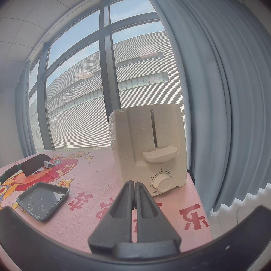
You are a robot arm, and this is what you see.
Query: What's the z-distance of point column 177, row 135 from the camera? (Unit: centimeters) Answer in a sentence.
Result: Measured from the camera, point column 177, row 135 is 14cm away.
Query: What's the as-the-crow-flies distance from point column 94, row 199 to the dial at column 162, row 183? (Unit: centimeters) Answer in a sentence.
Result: The estimated distance from the dial at column 162, row 183 to point column 94, row 199 is 14cm.
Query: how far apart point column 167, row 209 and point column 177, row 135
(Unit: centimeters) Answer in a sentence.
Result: The straight-line distance between point column 167, row 209 and point column 177, row 135 is 12cm.
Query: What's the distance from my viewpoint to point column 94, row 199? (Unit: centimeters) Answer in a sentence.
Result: From the lens, point column 94, row 199 is about 15cm away.
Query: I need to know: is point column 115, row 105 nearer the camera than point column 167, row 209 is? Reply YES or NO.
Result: NO
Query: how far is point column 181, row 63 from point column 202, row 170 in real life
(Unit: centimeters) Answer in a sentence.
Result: distance from point column 202, row 170 to point column 181, row 63 is roughly 65cm
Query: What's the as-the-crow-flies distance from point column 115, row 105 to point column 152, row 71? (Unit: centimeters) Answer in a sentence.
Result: Point column 115, row 105 and point column 152, row 71 are 44cm apart.
